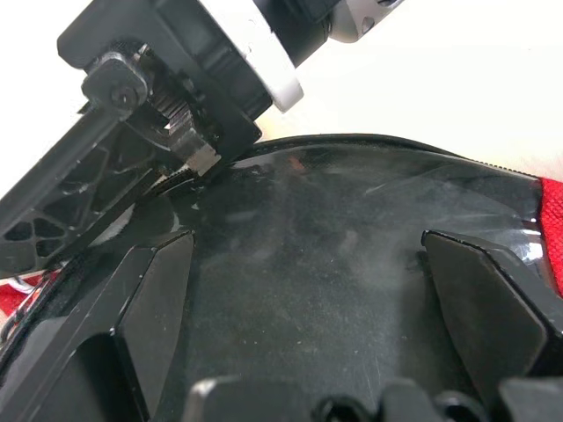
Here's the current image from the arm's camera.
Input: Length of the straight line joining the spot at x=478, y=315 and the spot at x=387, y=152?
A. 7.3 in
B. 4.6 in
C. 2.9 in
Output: C. 2.9 in
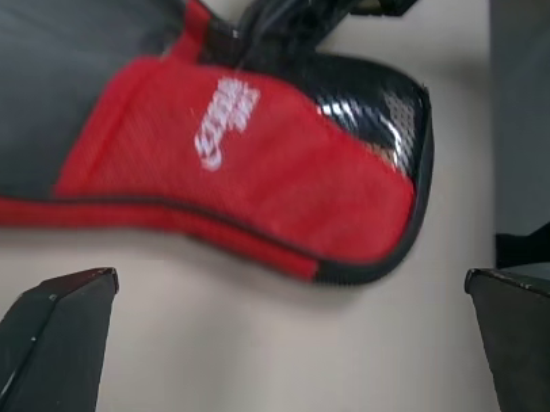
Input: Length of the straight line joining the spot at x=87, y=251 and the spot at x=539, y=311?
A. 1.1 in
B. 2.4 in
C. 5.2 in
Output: C. 5.2 in
